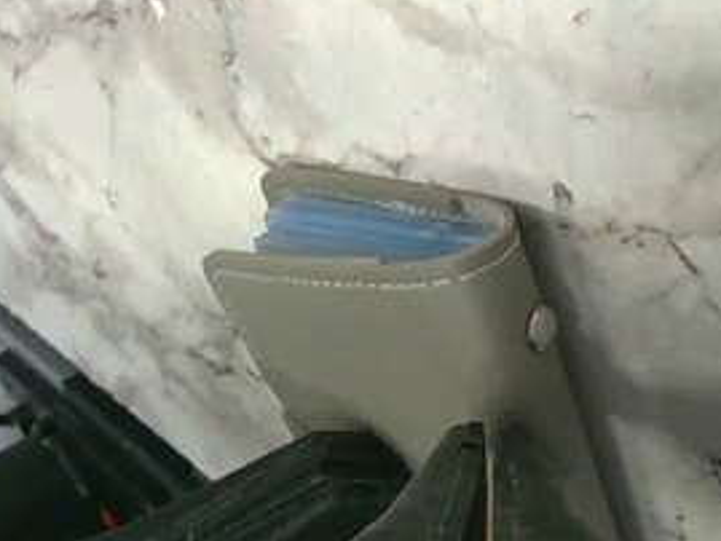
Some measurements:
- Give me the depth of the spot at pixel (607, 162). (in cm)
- Around 13.0 cm
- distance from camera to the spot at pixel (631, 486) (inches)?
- Around 6.3 in
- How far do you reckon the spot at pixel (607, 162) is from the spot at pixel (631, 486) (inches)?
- Around 2.3 in
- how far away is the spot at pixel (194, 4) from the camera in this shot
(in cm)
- Around 20.5 cm
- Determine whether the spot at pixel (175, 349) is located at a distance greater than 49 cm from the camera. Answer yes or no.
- No
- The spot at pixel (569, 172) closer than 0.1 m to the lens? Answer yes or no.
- No
